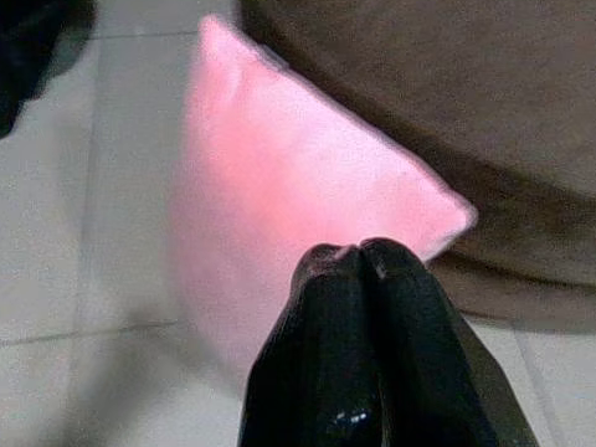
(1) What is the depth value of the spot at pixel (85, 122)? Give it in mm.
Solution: Approx. 854 mm
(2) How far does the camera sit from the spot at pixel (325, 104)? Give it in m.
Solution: Approx. 0.394 m
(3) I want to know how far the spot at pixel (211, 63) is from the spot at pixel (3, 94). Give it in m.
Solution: Approx. 0.582 m
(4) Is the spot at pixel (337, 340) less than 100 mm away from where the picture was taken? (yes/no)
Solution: Yes
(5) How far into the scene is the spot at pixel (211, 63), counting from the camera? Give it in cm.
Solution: Approx. 41.3 cm
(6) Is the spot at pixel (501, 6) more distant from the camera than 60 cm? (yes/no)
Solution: No
